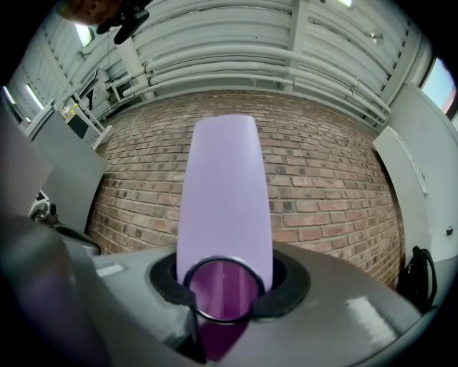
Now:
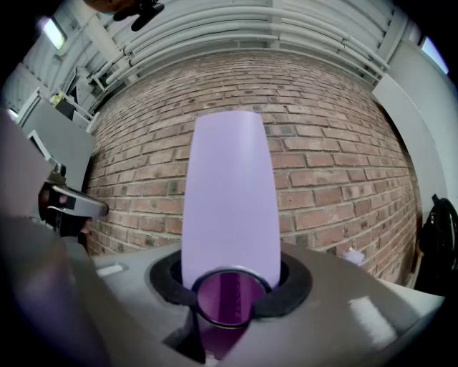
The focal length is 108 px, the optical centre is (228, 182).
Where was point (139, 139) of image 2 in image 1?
[154, 184]
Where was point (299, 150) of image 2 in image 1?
[294, 226]
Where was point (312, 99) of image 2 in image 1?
[316, 167]
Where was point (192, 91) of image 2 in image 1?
hidden
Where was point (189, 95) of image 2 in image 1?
hidden
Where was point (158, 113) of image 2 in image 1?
[174, 160]
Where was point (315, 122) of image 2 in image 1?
[313, 196]
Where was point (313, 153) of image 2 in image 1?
[305, 229]
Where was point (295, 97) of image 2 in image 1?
[301, 165]
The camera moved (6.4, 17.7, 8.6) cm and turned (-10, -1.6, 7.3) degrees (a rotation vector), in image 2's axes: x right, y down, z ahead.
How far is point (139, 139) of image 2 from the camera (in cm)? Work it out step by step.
Match in image 1: (154, 184)
Lens distortion: too large to triangulate
Depth by eye ~ 40.9 cm
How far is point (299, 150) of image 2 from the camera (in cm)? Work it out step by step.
Match in image 1: (294, 226)
Lens distortion: too large to triangulate
Depth by eye ~ 30.6 cm
